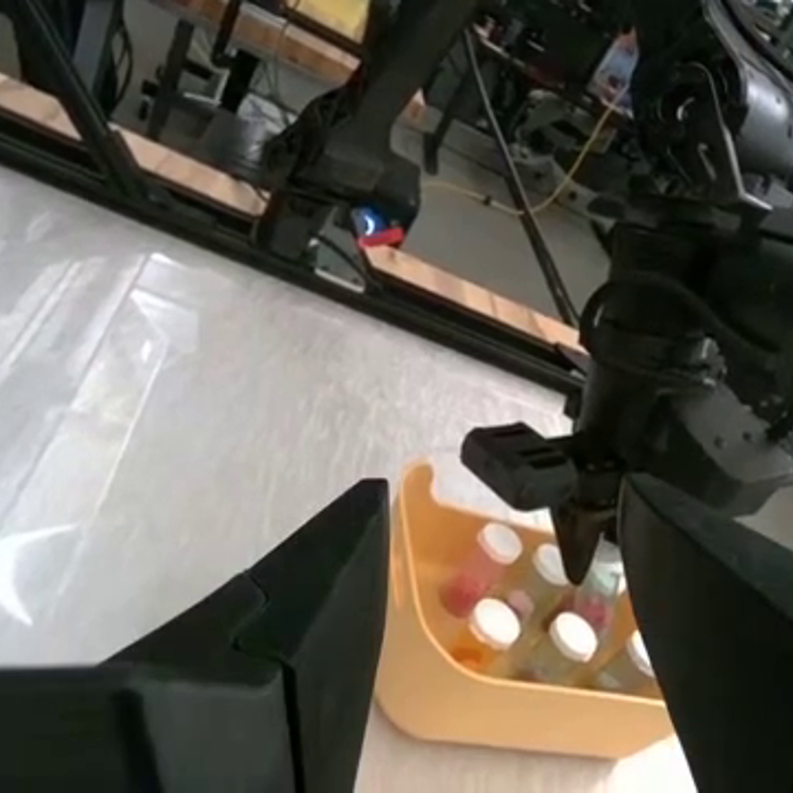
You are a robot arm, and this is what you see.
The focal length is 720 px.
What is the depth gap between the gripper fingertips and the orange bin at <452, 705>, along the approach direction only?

Looking down the gripper's axis, the fingertips are behind the orange bin at <452, 705> by 6.6 in.

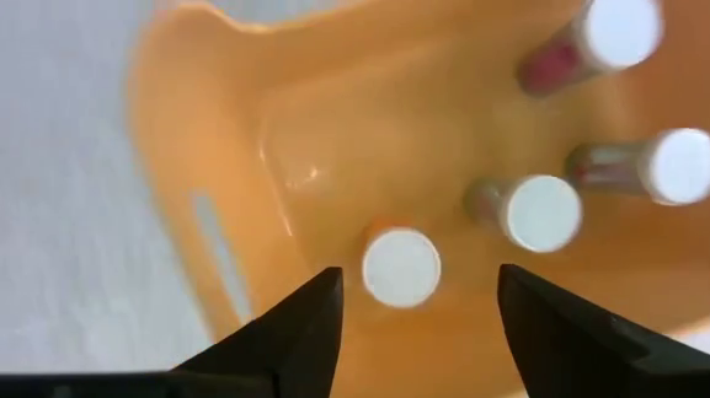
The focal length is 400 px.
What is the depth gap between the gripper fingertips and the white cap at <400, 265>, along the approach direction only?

Looking down the gripper's axis, the fingertips are behind the white cap at <400, 265> by 0.8 in.

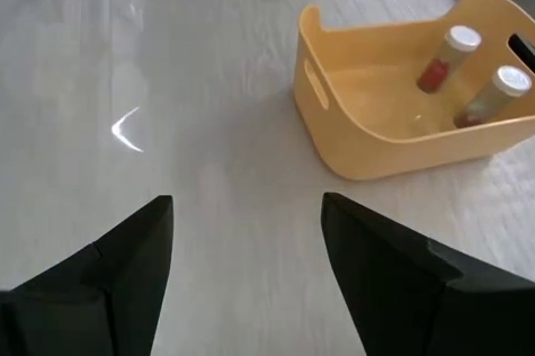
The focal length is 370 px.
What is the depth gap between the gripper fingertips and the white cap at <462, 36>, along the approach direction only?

Looking down the gripper's axis, the fingertips are behind the white cap at <462, 36> by 9.0 in.

